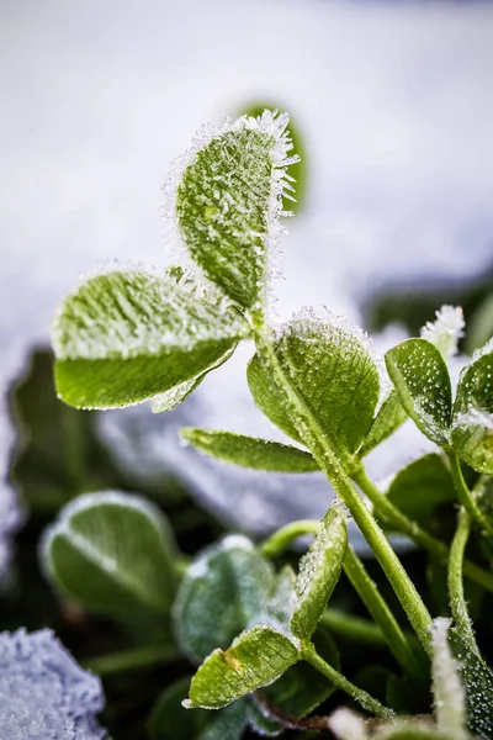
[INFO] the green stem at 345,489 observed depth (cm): 10
